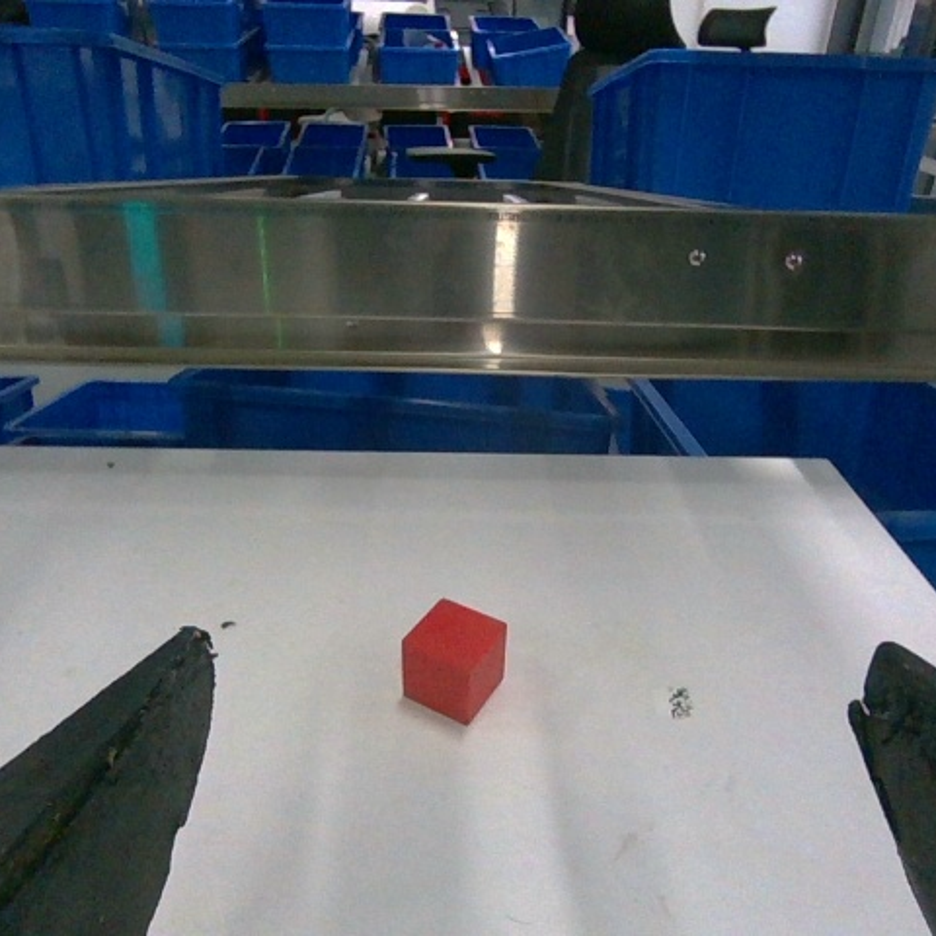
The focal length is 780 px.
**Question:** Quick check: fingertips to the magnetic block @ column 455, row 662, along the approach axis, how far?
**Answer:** 17.2 cm

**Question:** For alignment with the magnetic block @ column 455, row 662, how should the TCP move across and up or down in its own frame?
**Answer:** left: 1.7 cm; down: 16.0 cm

